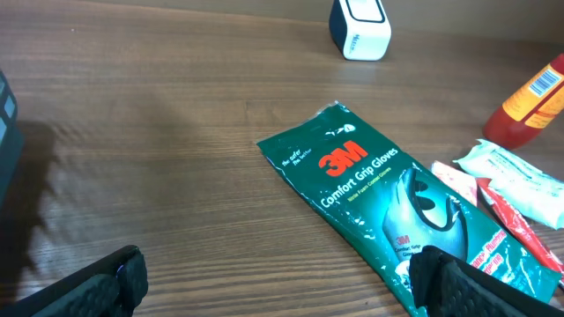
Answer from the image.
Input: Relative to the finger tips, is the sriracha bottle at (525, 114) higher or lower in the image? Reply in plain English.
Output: The sriracha bottle at (525, 114) is higher in the image.
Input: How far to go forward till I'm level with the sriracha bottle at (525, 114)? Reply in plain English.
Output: The forward offset of the sriracha bottle at (525, 114) from the gripper's fingertips along the gripper's axis is 29.9 centimeters.
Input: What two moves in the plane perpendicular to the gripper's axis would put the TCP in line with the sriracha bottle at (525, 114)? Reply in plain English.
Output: Aligning the claw with the sriracha bottle at (525, 114) in gripper coordinates takes 32.7 centimeters to the right and 4.1 centimeters down.
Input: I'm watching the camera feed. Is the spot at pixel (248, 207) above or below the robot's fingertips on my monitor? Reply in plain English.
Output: The spot at pixel (248, 207) appears above the robot's fingertips in the photo.
